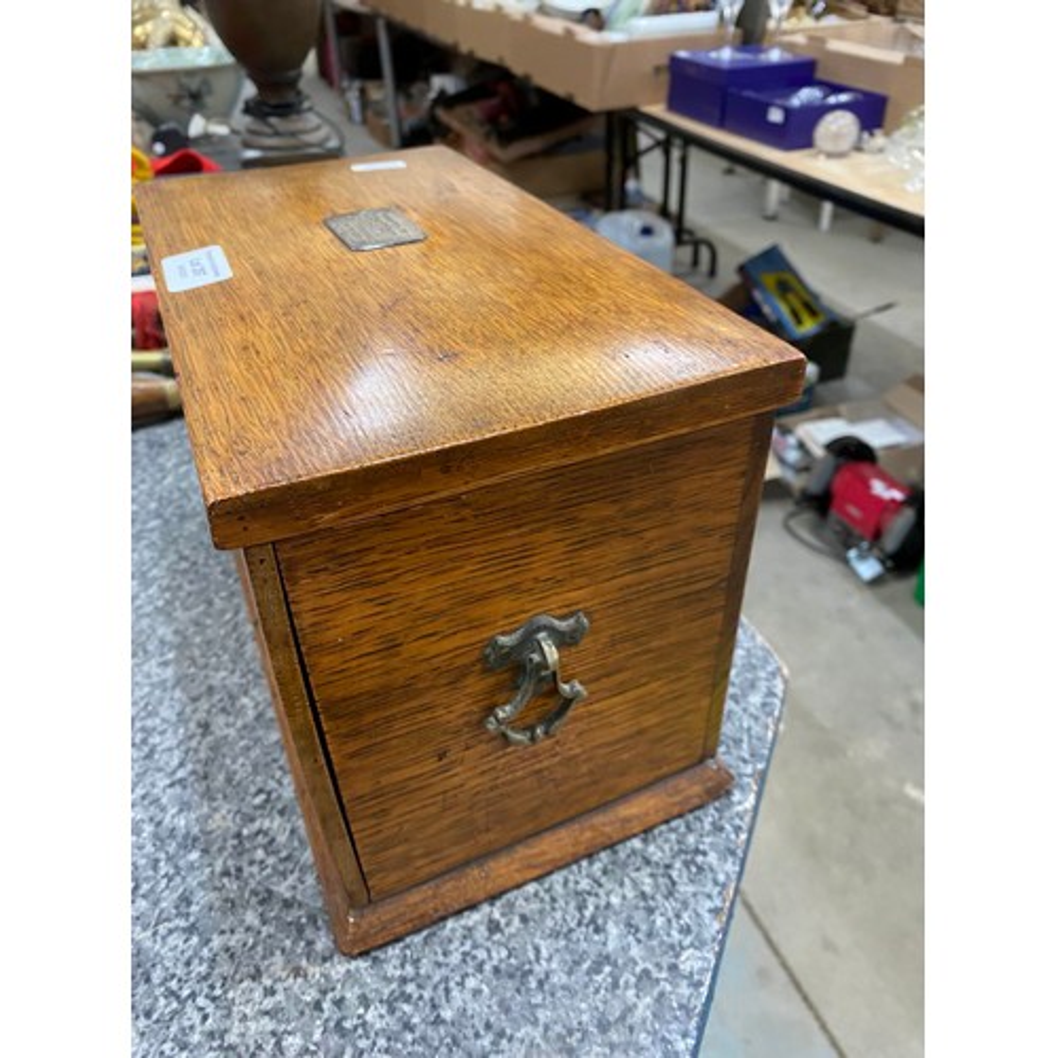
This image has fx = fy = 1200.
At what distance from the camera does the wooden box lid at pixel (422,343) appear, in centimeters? 53.9 cm
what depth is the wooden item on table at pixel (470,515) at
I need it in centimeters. 50.7 cm
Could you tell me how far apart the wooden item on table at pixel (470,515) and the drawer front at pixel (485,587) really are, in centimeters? 3.5 cm
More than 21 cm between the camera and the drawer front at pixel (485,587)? yes
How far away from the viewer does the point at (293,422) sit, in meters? 0.497 m
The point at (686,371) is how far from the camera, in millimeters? 521 mm
